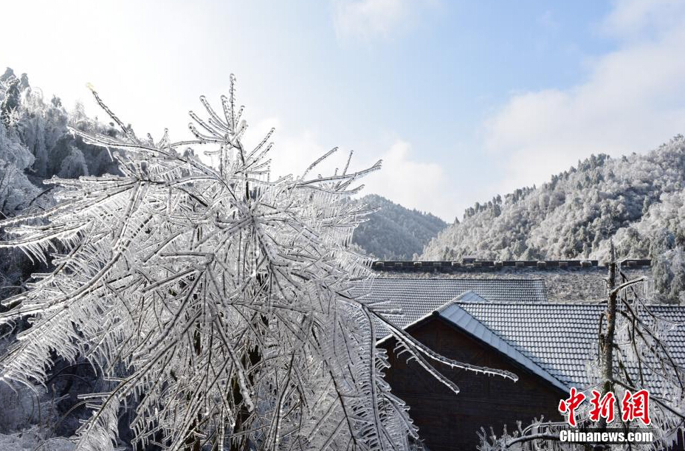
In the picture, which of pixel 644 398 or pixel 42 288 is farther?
pixel 644 398

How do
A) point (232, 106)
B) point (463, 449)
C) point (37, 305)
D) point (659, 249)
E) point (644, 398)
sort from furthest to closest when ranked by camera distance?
point (659, 249)
point (463, 449)
point (644, 398)
point (232, 106)
point (37, 305)

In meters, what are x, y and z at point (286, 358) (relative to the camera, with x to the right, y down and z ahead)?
(-0.20, 0.48, 1.50)

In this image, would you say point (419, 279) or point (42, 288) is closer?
point (42, 288)

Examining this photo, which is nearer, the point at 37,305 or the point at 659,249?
the point at 37,305

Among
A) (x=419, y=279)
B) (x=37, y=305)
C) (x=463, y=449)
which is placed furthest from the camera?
(x=419, y=279)

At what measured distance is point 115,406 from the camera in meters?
1.62

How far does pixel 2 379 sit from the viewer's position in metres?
1.48

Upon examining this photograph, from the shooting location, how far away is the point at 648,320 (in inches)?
139

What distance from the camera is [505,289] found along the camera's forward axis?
21422 millimetres

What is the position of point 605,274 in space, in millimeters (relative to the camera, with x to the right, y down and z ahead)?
(13295, 2461, 20875)

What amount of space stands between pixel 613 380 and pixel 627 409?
461mm

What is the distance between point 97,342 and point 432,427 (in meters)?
9.51

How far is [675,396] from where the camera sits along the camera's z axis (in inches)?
140

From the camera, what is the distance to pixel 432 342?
10.5 meters

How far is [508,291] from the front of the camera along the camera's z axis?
69.5ft

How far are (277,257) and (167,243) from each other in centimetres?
37

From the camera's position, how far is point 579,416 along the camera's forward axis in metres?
3.75

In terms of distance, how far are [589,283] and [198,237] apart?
24.3 meters

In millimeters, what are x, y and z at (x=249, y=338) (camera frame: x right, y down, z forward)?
(-352, 426, 1560)

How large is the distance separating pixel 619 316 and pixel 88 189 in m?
5.00

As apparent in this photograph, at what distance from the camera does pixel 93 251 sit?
5.13 feet

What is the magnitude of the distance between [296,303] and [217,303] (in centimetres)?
30
